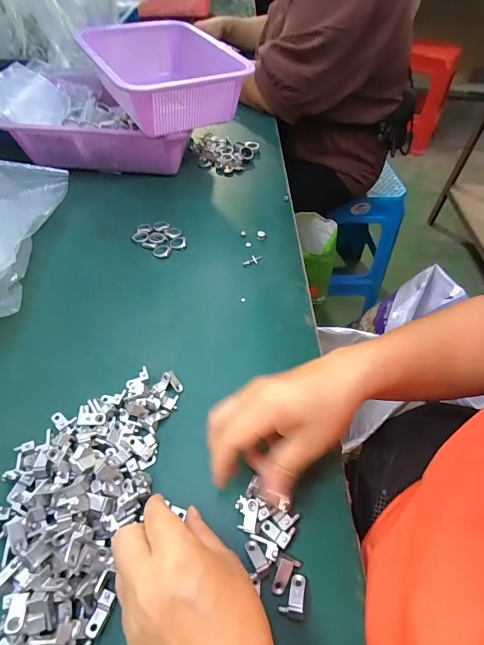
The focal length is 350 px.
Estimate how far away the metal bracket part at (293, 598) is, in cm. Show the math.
Edge pixels: (303, 575), (285, 616)
Physical size: about 3.1 cm
Size in pixels = sqrt((303 - 285)^2 + (616 - 575)^2) = 45 px
Depth = focal length * physical size / size in pixels = 350 * 3.1 / 45 = 24.1 cm
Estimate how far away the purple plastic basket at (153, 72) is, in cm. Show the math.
Edge pixels: (102, 84), (255, 68)
Physical size: about 24.0 cm
Size in pixels = sqrt((255 - 102)^2 + (84 - 68)^2) = 154 px
Depth = focal length * physical size / size in pixels = 350 * 24.0 / 154 = 54.5 cm
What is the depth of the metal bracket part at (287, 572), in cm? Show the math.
Edge pixels: (291, 557), (273, 594)
Physical size: about 3.0 cm
Size in pixels = sqrt((291 - 273)^2 + (594 - 557)^2) = 41 px
Depth = focal length * physical size / size in pixels = 350 * 3.0 / 41 = 25.6 cm
